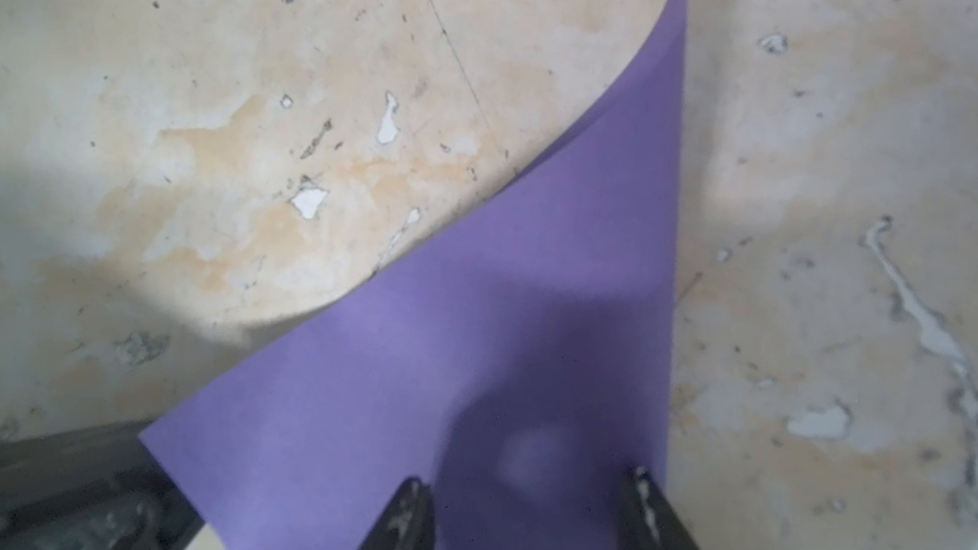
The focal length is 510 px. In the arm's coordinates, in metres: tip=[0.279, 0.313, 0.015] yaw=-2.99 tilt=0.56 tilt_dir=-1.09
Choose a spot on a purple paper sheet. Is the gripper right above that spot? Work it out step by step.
Purple paper sheet: at (481, 373)
Spot straight below the gripper: (515, 499)
Offset right in the picture ≈ -0.007 m
Offset up in the picture ≈ 0.021 m
Picture right, in the arm's axes = (cos(yaw), sin(yaw)) = (cos(-2.99), sin(-2.99)) = (-0.989, -0.151)
Picture up, in the arm's axes = (-sin(yaw), cos(yaw)) = (0.151, -0.989)
Move = offset right × picture right + offset up × picture up = -0.007 × (-0.989, -0.151) + 0.021 × (0.151, -0.989) = (0.010, -0.020) m
New position = tip + move = (0.279, 0.313) + (0.010, -0.020) = (0.289, 0.293) m
Length of the move = √(0.010² + (-0.020)²) = 0.022 m
Lined up (within 0.02 m)? 0.022 ≥ 0.02, so no
